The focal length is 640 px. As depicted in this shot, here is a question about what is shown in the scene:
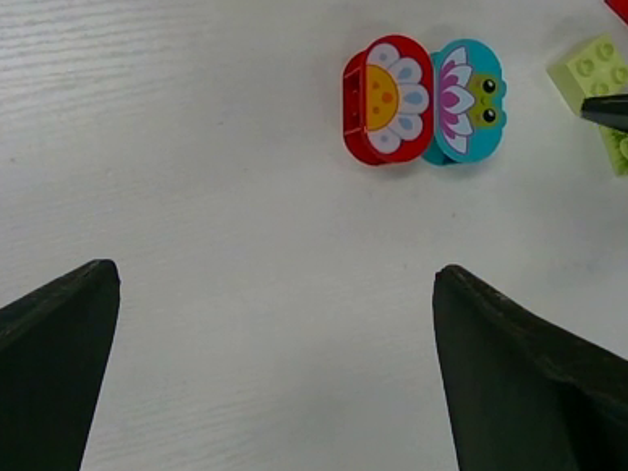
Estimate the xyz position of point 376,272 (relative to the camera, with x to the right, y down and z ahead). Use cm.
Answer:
(3.3, 2.0, 34.4)

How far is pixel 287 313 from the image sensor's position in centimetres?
33.4

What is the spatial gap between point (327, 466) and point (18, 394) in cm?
27.0

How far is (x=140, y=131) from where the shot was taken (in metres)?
0.311

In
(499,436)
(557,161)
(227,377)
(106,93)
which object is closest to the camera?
(499,436)

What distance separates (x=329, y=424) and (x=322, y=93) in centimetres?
17.6

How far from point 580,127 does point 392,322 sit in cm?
15.9

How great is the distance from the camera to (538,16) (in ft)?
1.181

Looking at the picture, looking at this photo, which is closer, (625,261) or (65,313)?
(65,313)

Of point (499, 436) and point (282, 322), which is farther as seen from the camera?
point (282, 322)

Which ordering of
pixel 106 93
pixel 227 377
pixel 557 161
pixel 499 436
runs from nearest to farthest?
1. pixel 499 436
2. pixel 106 93
3. pixel 227 377
4. pixel 557 161

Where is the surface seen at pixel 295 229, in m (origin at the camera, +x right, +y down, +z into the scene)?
(-0.010, -0.004, 0.333)

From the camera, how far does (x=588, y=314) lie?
0.377m

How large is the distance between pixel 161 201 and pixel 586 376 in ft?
0.854

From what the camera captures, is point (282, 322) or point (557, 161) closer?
point (282, 322)

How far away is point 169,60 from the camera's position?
31.3 cm

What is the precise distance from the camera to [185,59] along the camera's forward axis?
314 mm

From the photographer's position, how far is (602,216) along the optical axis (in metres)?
0.376

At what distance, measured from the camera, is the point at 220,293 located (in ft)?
1.067

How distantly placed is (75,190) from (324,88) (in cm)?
13.7

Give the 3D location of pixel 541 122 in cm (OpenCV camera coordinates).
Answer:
(13.0, -6.5, 36.3)

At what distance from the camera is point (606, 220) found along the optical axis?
0.377m

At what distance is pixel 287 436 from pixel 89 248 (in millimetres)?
141
